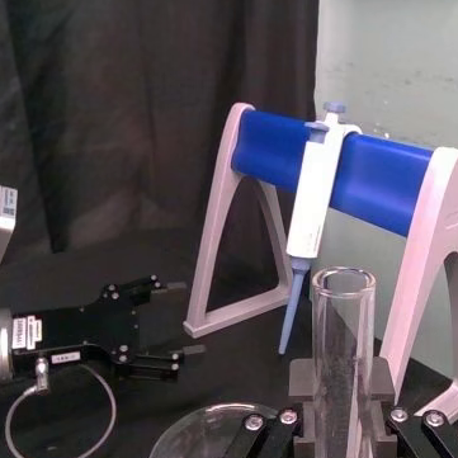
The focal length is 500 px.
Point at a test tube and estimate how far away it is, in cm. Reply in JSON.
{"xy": [340, 397], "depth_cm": 13.9}
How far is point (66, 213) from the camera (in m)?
0.809
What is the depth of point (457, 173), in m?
0.362
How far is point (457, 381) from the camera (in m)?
0.500
